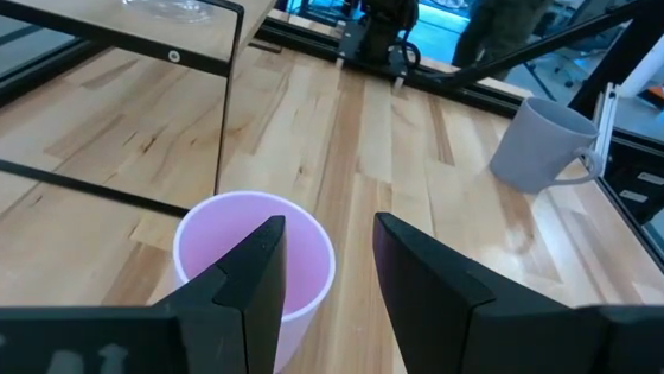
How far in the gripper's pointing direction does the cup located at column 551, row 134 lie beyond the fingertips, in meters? 0.332 meters or so.
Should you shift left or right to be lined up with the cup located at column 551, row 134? That's right.
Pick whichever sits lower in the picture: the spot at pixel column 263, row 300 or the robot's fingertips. The spot at pixel column 263, row 300 is lower in the picture.
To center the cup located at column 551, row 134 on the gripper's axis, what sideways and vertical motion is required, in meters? Move the gripper 0.289 meters to the right and 0.064 meters down.
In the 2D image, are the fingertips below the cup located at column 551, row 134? Yes.
